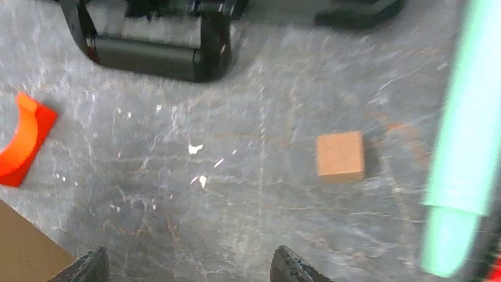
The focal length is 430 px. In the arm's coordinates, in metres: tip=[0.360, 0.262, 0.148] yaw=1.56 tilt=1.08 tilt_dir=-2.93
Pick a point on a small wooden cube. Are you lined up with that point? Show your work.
Small wooden cube: at (339, 146)
Where the gripper would land if it went straight down: (278, 260)
Gap right in the picture ~ 0.043 m
Gap up in the picture ~ 0.065 m
Picture right, in the arm's axes = (cos(yaw), sin(yaw)) = (cos(1.56), sin(1.56)) = (0.011, 1.000)
Picture up, in the arm's axes = (-sin(yaw), cos(yaw)) = (-1.000, 0.011)
Move = gap right * picture right + gap up * picture up = 0.043 * (0.011, 1.000) + 0.065 * (-1.000, 0.011) = (-0.065, 0.044) m
Goal = tip + move = (0.360, 0.262) + (-0.065, 0.044) = (0.295, 0.306) m
Length of the move = sqrt((-0.065)**2 + 0.044**2) = 0.078 m
Lined up (within 0.02 m)? 0.078 >= 0.02, so no
